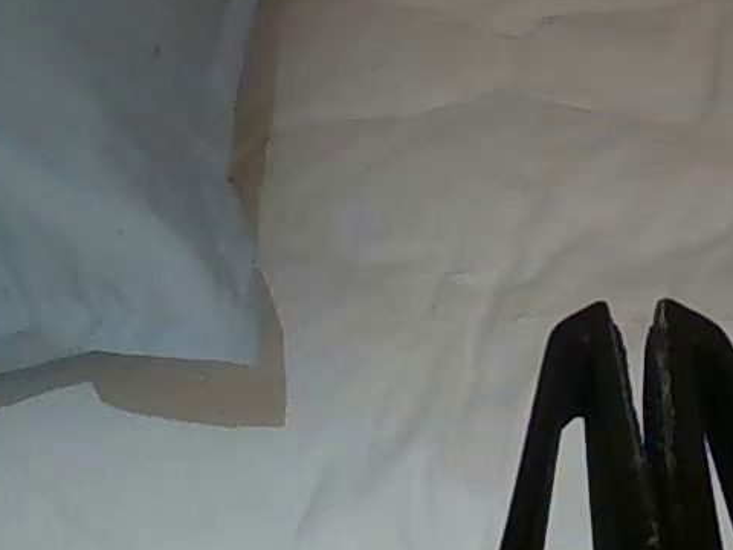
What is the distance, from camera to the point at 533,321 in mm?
460

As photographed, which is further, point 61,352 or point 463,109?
point 463,109

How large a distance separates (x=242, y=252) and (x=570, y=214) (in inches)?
8.03

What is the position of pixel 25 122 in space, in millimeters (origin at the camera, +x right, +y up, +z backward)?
(-119, 53, -391)

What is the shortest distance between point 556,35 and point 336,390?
33.1 cm

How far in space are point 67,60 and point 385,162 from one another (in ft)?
0.65

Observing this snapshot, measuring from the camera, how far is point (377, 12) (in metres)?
0.71

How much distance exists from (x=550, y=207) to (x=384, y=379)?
0.14 meters

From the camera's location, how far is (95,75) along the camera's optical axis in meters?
0.41

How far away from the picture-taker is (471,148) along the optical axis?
57.3cm

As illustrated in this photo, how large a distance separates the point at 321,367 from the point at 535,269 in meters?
0.12

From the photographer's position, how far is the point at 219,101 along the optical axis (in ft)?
1.50

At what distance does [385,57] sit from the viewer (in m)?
0.66

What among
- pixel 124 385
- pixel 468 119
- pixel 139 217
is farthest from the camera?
pixel 468 119

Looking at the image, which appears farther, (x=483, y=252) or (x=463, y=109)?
(x=463, y=109)

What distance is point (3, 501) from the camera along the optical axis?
1.454 feet

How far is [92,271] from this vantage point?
0.37 m

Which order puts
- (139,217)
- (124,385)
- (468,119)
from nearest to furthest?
(139,217) → (124,385) → (468,119)

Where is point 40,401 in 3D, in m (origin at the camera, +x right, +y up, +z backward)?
(-0.141, -0.058, -0.470)

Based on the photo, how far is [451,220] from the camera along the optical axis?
525 millimetres

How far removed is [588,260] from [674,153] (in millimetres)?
110

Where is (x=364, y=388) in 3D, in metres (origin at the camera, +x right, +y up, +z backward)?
(0.000, -0.051, -0.449)
